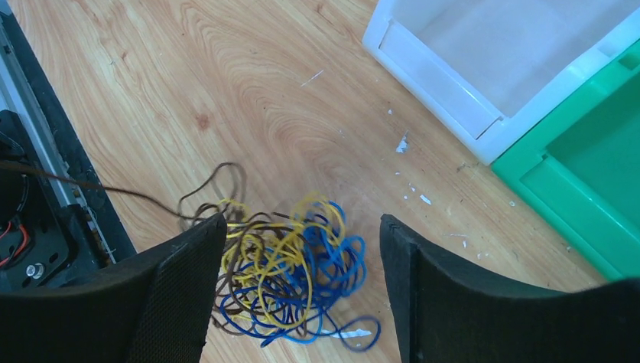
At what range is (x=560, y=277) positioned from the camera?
200 mm

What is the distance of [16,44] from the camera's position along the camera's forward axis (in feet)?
1.313

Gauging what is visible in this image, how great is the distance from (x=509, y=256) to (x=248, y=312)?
0.183 metres

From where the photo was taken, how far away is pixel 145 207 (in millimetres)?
289

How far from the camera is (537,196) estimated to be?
0.590 ft

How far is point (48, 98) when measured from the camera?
36.7 cm

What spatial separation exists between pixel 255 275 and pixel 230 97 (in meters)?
0.155

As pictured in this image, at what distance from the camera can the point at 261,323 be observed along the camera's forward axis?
0.769 feet

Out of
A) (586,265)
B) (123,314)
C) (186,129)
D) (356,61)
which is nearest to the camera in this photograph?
(123,314)

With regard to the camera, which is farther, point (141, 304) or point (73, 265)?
point (73, 265)

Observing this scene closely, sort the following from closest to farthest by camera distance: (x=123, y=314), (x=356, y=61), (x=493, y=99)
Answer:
(x=123, y=314) < (x=493, y=99) < (x=356, y=61)

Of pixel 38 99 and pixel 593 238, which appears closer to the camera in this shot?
pixel 593 238

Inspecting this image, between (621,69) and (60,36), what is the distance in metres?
0.495

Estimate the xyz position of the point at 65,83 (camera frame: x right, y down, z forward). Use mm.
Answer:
(-275, -106, 348)

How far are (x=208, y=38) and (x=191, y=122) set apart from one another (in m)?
0.084

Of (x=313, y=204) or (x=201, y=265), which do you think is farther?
(x=313, y=204)

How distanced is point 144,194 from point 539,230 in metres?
0.308

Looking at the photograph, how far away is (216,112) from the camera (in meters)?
0.289

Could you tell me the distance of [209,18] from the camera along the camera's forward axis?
0.313 metres

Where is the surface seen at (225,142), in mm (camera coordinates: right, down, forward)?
(-81, -34, 280)

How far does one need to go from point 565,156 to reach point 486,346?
201 mm

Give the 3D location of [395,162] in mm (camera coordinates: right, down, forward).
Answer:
(55, -14, 239)

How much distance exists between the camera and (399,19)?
0.714 ft
